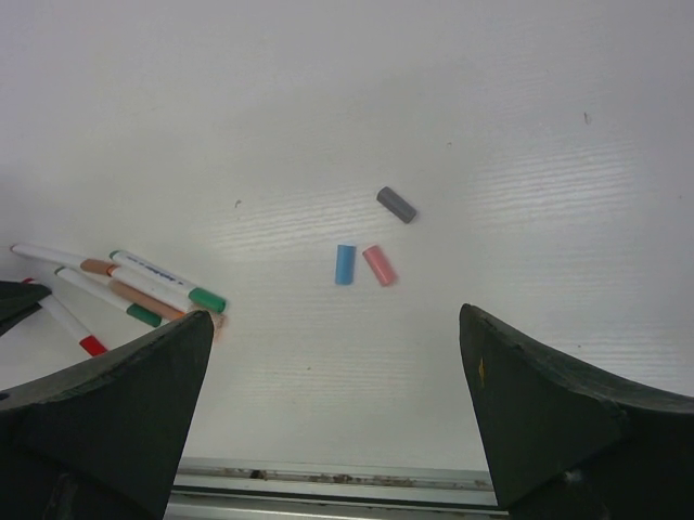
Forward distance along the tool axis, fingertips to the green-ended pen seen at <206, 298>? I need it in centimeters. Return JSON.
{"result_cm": 12.7}

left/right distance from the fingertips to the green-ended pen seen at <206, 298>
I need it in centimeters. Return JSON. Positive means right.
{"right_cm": -11.4}

